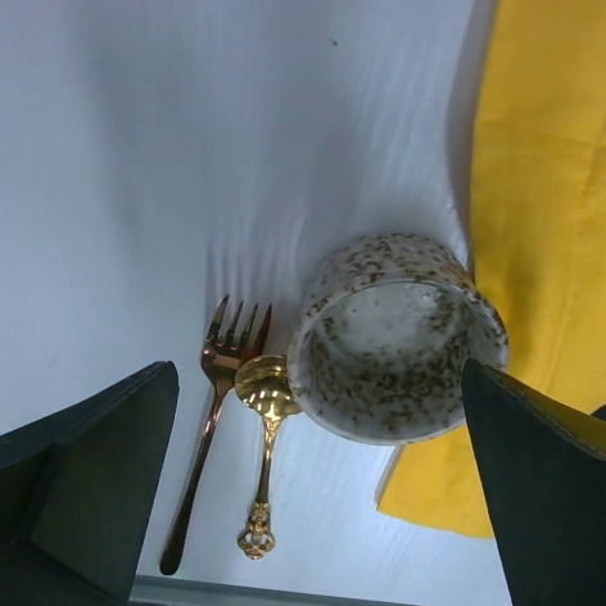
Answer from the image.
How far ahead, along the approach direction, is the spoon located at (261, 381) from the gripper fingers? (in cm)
2.7 cm forward.
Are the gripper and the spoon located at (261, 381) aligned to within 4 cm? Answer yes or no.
No.
